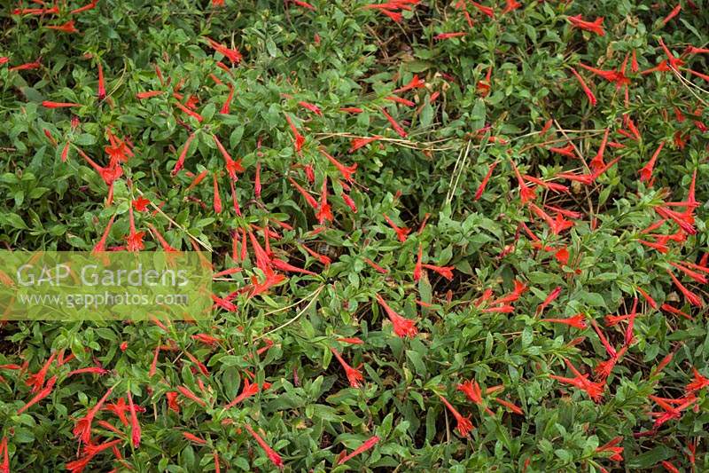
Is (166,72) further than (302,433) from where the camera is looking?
Yes

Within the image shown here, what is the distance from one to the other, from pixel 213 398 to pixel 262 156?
96 cm

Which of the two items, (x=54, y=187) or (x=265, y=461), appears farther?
(x=54, y=187)

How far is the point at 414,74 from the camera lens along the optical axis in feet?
12.2

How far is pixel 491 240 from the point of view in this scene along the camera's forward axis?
319cm

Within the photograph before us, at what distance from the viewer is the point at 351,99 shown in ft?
10.8

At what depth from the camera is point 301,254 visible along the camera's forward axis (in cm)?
326

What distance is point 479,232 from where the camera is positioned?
10.6 ft

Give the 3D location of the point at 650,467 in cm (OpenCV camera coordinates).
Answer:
(110, 86, 293)

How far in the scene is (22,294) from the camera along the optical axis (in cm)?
279

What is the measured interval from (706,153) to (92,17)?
2736 millimetres

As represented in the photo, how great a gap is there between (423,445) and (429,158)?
1213mm

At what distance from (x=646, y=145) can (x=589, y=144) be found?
0.25m

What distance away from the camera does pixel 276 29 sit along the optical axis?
327 centimetres

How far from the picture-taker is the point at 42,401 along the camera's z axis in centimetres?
277

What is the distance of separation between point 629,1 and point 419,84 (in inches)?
46.4

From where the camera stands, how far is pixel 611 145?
3.51 metres

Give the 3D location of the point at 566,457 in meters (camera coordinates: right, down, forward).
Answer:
(0.71, 0.74, 2.64)

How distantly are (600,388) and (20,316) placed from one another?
2082 millimetres

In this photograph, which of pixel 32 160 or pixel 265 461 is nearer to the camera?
pixel 265 461

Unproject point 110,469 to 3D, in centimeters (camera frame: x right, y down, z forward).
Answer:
(-84, 81, 272)
